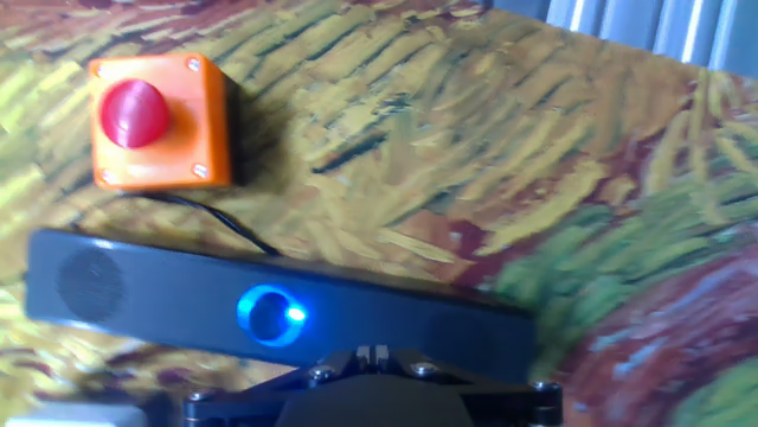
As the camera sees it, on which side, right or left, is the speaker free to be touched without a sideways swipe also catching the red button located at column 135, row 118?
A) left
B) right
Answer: B)
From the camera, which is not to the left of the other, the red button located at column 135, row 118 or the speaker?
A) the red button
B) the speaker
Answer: B)
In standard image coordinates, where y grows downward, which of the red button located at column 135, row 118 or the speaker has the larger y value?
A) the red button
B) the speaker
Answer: B)
